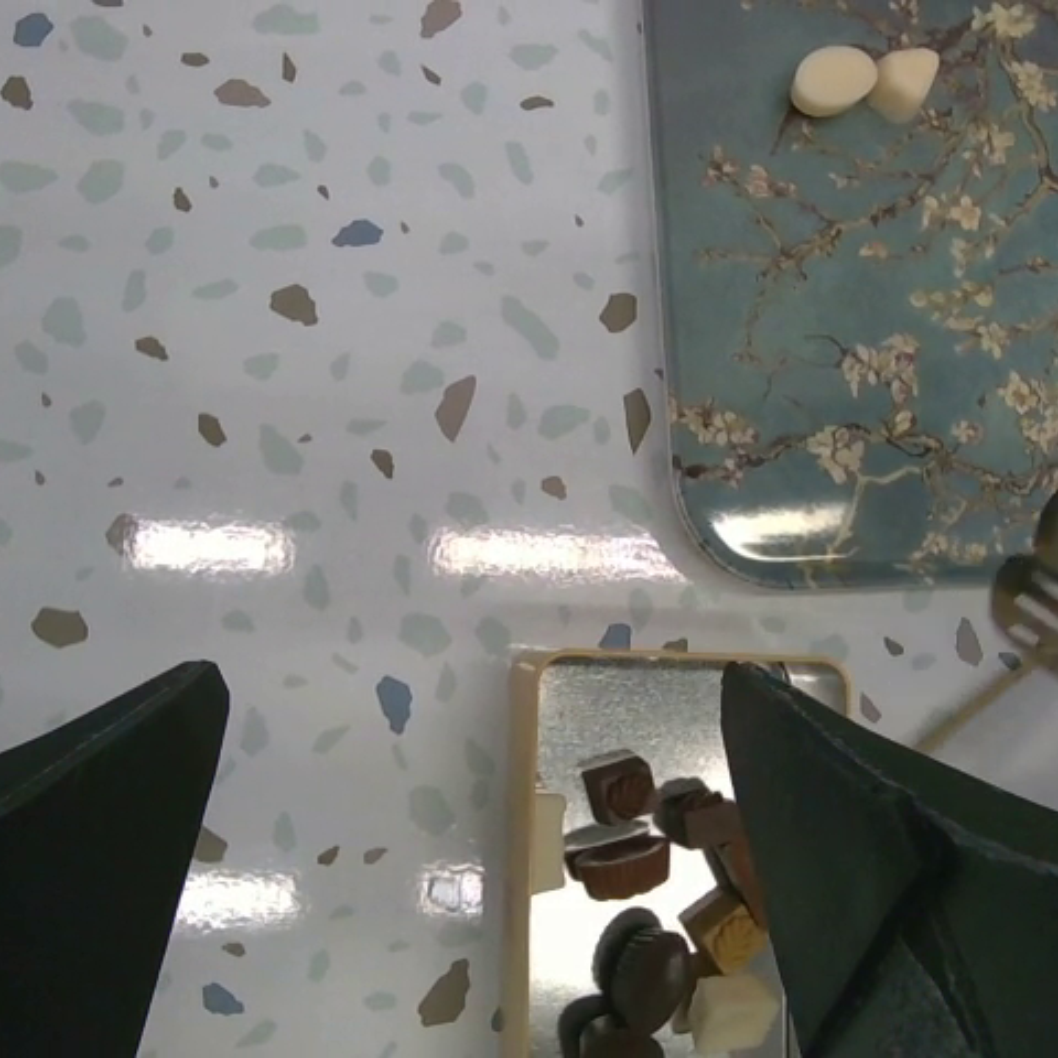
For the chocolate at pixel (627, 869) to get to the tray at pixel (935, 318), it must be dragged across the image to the right.
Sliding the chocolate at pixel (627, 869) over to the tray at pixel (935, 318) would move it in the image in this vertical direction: up.
